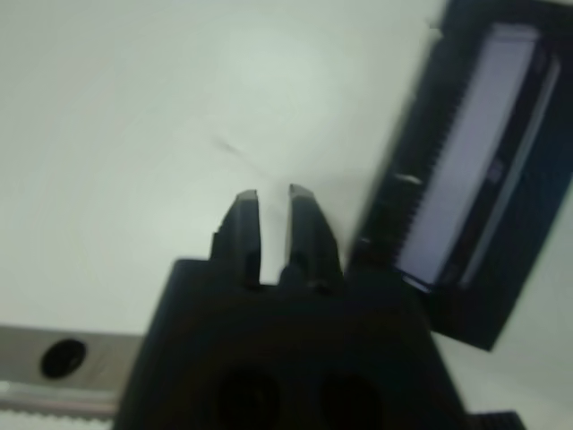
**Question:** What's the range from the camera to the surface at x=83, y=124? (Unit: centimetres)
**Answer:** 16.0 centimetres, roughly.

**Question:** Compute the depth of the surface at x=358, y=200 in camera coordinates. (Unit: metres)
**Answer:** 0.115 metres from the camera.

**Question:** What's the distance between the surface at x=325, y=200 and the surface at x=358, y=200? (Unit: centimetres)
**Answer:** Around 1.4 centimetres.

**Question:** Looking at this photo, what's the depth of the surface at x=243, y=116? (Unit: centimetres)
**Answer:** About 12.9 centimetres.

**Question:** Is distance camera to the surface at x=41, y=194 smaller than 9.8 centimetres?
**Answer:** no

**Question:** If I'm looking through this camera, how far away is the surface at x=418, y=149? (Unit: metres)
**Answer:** That's 0.103 metres.

